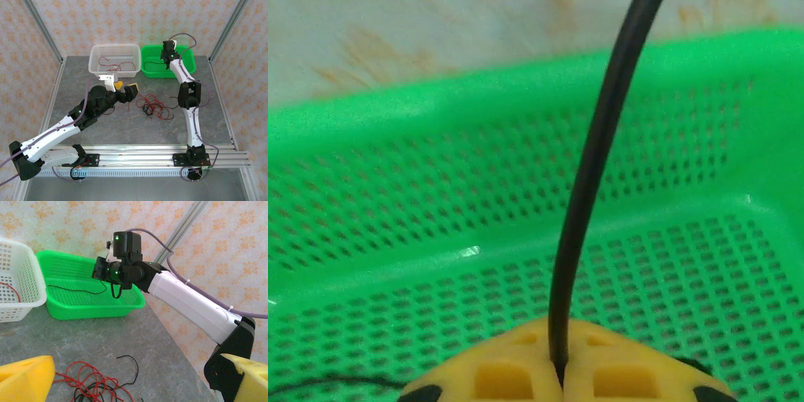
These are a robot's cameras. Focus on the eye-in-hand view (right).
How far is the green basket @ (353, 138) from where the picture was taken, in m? 0.164 m
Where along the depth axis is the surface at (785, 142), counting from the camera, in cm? 19.4 cm
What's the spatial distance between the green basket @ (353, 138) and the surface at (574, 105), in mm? 89 mm
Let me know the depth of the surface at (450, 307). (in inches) 8.5 in
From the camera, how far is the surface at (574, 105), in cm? 17.1 cm
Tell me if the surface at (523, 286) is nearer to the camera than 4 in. Nope
